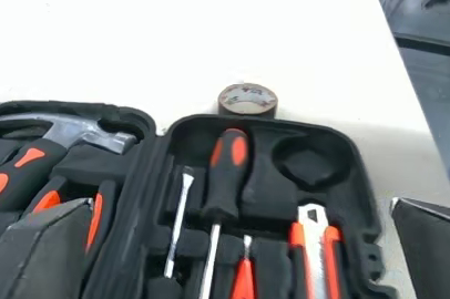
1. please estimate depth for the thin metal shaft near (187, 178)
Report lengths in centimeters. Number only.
30.0
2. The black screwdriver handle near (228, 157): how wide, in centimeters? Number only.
2.4
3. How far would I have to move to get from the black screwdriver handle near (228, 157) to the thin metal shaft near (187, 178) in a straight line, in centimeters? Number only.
3.2
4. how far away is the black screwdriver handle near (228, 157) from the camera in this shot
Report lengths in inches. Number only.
12.0
